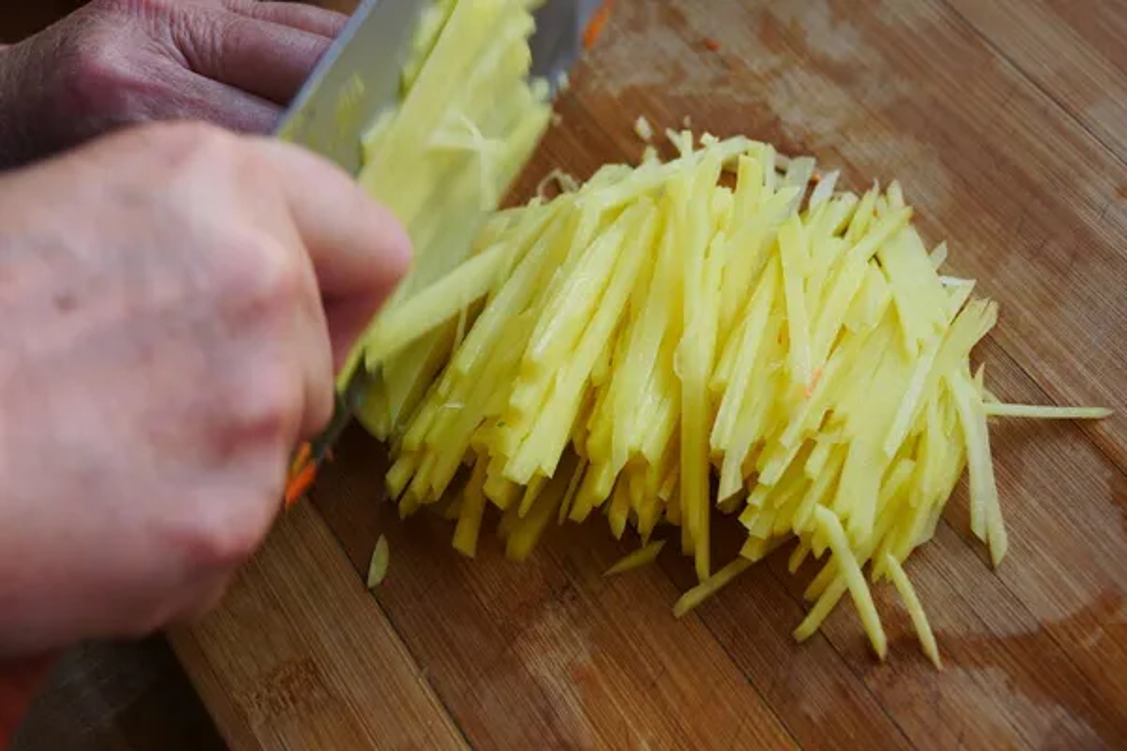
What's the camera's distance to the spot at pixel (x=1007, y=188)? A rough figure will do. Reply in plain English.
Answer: The spot at pixel (x=1007, y=188) lies at roughly 20 in from the camera.
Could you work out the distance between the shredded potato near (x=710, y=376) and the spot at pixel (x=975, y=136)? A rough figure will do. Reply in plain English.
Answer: The actual distance between the shredded potato near (x=710, y=376) and the spot at pixel (x=975, y=136) is close to 5 in.
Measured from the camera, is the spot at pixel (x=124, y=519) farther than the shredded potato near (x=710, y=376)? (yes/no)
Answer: no
